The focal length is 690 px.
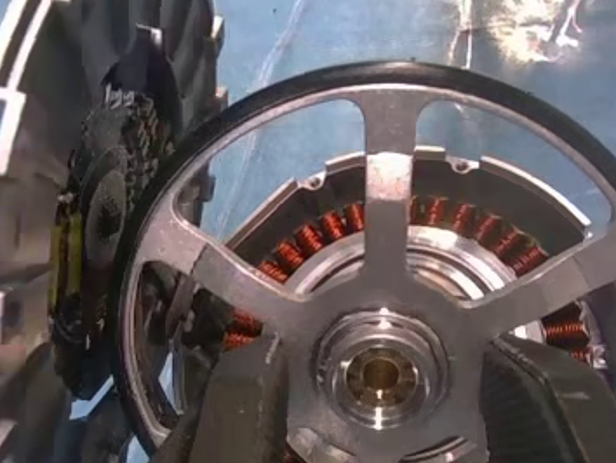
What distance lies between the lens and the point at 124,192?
0.11m

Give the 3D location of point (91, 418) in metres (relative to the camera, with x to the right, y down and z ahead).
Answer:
(-0.031, 0.027, 0.095)

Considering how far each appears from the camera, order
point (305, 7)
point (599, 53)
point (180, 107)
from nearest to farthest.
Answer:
point (180, 107) → point (599, 53) → point (305, 7)

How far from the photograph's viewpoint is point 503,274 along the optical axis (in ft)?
0.36

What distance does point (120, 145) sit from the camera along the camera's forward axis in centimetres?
10.8

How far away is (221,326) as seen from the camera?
11.2 centimetres

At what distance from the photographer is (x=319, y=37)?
0.778ft

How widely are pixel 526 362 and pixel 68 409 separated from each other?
0.06 metres

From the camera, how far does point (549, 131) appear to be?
88 mm

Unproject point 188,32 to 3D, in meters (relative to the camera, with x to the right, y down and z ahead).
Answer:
(-0.020, -0.033, 0.116)

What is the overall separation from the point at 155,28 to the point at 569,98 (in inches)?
5.61

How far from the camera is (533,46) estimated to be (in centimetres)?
21.7

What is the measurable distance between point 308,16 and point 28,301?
0.18m

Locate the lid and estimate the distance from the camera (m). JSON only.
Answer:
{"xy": [70, 281], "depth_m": 0.093}

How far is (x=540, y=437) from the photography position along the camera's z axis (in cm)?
7.0

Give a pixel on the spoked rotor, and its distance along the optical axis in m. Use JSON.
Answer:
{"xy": [401, 307], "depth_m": 0.091}

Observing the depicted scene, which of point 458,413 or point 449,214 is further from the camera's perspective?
point 449,214

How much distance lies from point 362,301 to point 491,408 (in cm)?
2.1

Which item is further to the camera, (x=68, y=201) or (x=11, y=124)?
(x=68, y=201)
